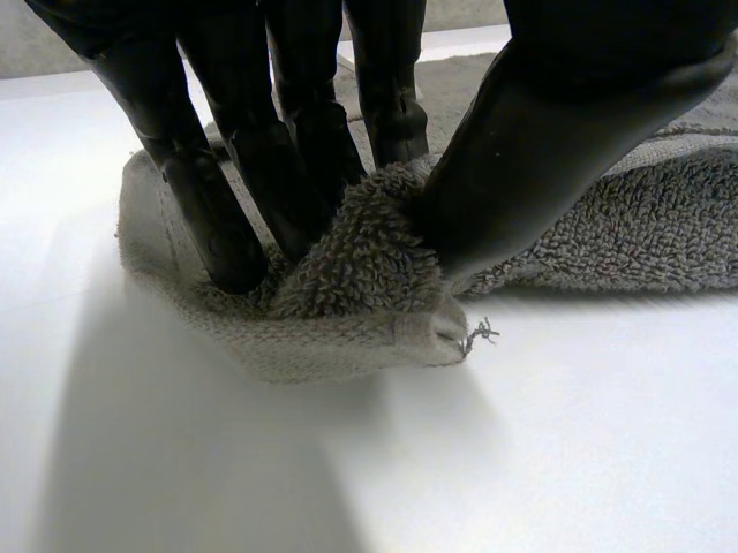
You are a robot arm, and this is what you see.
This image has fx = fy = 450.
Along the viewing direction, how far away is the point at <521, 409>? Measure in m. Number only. 0.126
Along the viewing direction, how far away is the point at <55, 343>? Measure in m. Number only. 0.147
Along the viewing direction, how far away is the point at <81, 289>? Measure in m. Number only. 0.169
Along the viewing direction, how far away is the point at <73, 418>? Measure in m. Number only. 0.126
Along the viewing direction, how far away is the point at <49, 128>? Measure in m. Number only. 0.337
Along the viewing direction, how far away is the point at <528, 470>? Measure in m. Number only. 0.113
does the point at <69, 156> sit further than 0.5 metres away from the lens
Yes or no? No
